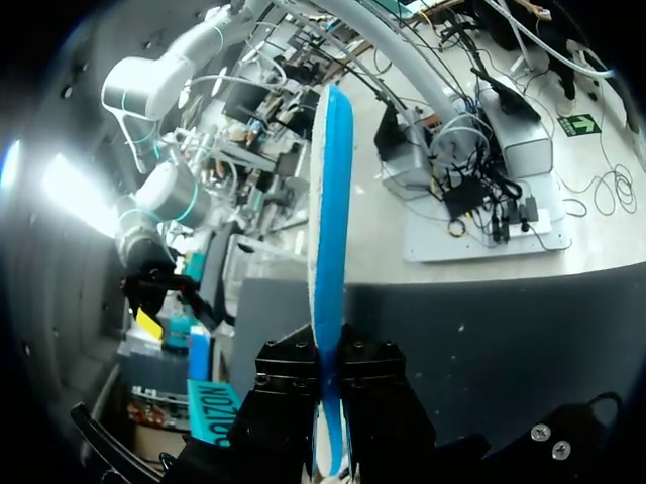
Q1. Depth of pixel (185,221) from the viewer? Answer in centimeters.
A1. 39.0 cm

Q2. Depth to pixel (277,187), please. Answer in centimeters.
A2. 223.5 cm

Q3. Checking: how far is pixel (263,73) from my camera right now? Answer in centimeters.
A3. 374.1 cm

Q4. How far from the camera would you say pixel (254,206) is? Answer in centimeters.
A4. 308.8 cm

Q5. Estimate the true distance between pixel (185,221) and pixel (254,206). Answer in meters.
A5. 2.899 m

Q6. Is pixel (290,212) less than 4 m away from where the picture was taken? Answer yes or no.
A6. yes

